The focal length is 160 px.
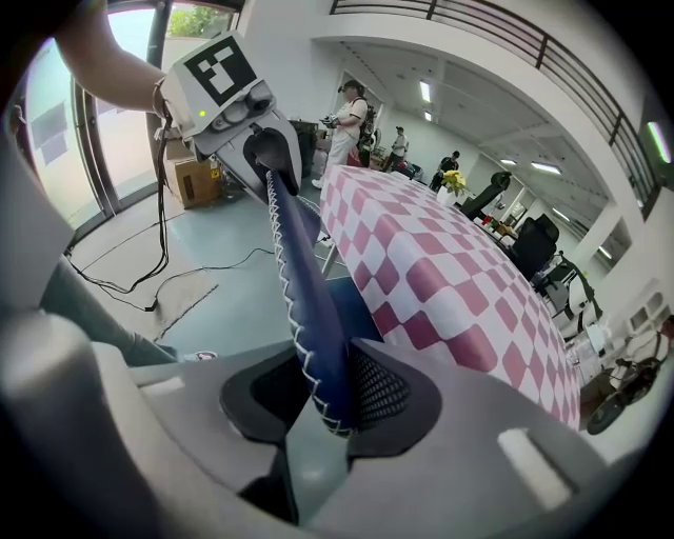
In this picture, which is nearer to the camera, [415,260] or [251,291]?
[415,260]

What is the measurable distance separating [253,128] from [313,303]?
19.9 centimetres

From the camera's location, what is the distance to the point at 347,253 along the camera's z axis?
0.53 meters

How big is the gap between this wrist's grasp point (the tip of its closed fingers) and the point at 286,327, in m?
0.83

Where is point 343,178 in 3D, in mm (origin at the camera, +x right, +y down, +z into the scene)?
(26, -279, 484)

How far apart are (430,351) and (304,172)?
2.77 metres

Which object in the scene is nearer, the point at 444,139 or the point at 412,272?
the point at 412,272

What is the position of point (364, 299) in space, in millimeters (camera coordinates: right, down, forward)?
(84, 104, 447)

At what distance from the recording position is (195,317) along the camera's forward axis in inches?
27.21

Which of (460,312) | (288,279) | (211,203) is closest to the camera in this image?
(288,279)

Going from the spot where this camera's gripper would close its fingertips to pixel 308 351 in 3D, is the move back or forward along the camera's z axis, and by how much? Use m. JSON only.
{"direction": "back", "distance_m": 0.028}

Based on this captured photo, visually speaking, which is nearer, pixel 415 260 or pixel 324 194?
pixel 415 260

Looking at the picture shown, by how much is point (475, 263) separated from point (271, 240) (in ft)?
4.32

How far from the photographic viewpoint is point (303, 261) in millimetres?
105

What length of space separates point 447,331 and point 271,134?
374 millimetres

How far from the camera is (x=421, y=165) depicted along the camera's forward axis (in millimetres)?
5198

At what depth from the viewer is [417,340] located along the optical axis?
0.890ft

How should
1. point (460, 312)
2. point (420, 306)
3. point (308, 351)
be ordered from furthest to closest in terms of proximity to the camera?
point (420, 306) → point (460, 312) → point (308, 351)

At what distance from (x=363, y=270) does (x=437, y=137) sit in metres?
6.92

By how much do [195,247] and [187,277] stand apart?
11.42 inches

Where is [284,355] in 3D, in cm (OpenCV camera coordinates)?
(-2.7, 4.9, 7.5)

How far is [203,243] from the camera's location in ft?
3.41

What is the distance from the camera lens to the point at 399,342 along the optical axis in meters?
0.32

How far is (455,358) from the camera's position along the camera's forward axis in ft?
0.63

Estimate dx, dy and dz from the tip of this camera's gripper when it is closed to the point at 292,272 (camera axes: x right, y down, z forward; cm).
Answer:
(-2.1, -4.7, -0.5)

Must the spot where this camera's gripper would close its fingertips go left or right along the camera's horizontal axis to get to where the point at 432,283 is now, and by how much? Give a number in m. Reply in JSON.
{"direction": "right", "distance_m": 0.168}

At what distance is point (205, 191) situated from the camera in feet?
4.32
